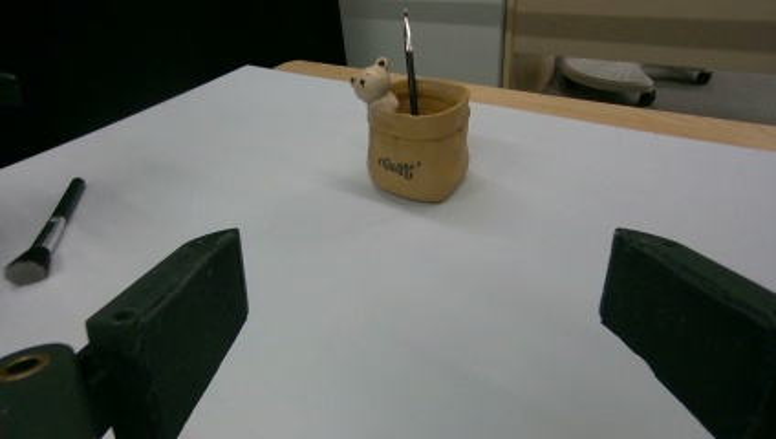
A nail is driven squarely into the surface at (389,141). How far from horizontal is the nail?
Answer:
3 deg.
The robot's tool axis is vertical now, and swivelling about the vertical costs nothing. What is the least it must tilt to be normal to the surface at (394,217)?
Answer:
0 deg.
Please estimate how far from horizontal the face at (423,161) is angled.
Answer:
87 deg.
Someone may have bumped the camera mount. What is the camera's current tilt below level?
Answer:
39 deg.
